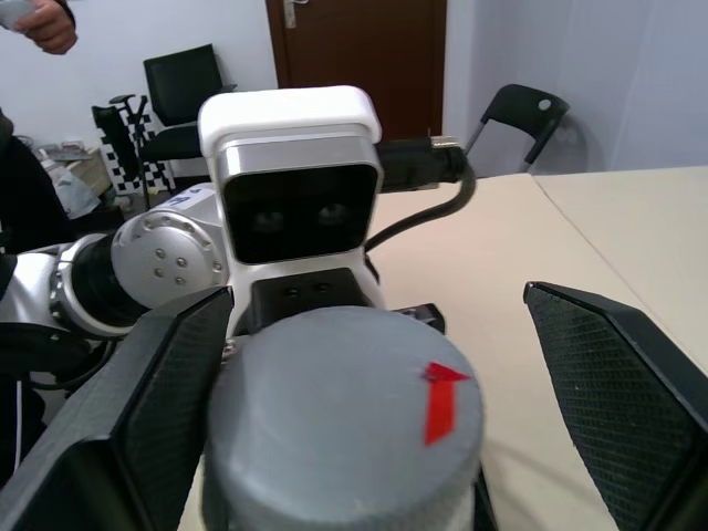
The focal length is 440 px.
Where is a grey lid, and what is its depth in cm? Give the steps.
Position in the image: (318, 414)
Edge pixels: (209, 419), (481, 419)
Size in pixels = 481 - 209 = 272 px
Real size ≈ 4.8 cm
Distance from the camera = focal length · real size / size in pixels = 440 · 4.8 / 272 = 7.8 cm
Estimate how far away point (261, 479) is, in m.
0.066
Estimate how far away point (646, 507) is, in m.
0.064
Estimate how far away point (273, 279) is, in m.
0.140
